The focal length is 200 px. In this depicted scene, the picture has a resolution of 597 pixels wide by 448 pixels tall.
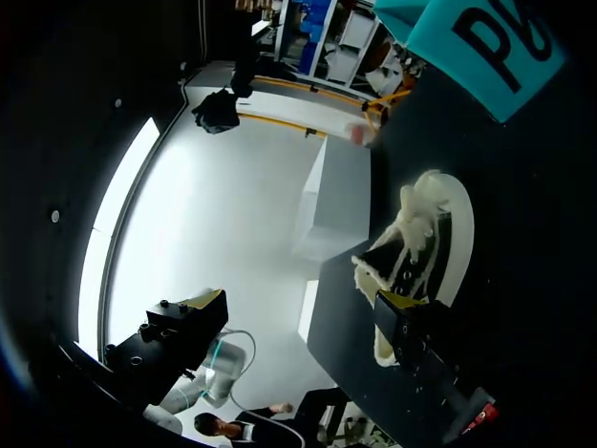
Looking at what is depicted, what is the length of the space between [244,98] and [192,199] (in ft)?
4.137

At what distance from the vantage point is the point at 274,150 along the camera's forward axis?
6.487 ft

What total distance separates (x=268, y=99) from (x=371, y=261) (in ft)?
7.445

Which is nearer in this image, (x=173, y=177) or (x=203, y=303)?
(x=203, y=303)

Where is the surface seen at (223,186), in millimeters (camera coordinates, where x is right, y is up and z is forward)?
(-707, 348, 1780)

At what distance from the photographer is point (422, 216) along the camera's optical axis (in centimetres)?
19.3

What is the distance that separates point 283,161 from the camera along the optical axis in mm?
1951

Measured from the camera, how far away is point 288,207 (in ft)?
6.011

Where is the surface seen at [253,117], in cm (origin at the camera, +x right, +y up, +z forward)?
(-35.9, 84.5, 141.2)

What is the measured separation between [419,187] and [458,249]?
91 millimetres

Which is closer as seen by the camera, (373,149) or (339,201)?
(339,201)

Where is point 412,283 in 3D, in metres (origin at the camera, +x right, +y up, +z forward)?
(0.116, -0.061, 0.177)

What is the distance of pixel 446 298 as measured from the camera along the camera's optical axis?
170 millimetres

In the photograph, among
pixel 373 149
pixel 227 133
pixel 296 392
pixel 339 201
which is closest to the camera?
pixel 339 201

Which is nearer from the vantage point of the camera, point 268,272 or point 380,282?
point 380,282

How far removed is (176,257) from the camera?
1.532 metres

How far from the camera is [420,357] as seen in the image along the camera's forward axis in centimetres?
5.3

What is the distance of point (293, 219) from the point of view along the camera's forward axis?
1808 millimetres

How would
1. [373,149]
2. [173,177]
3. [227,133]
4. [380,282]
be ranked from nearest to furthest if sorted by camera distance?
[380,282]
[373,149]
[173,177]
[227,133]

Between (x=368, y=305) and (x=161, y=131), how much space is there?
2551 millimetres

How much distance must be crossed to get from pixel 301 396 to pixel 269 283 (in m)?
1.160

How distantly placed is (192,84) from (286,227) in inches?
82.75

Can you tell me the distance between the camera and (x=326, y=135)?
144.9 centimetres
